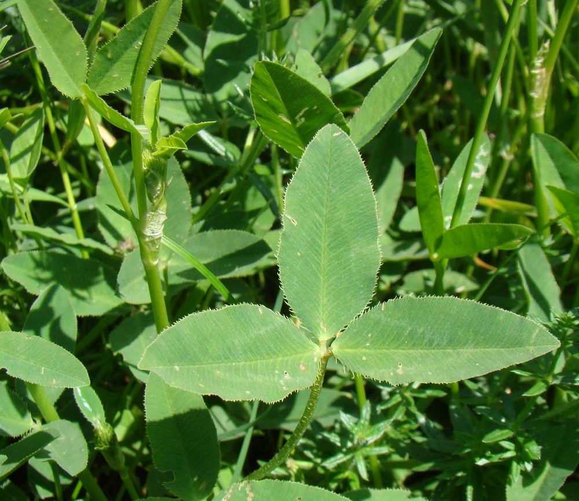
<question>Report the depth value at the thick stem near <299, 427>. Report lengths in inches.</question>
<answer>The thick stem near <299, 427> sits 6.6 in from the camera.</answer>
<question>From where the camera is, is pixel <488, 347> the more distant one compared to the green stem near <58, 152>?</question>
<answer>no</answer>
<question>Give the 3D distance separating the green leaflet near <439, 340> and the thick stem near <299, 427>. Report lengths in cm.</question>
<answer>Taking depth into account, the green leaflet near <439, 340> and the thick stem near <299, 427> are 3.0 cm apart.</answer>
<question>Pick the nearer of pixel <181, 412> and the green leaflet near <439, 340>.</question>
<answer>Of pixel <181, 412> and the green leaflet near <439, 340>, the camera is closer to the green leaflet near <439, 340>.</answer>
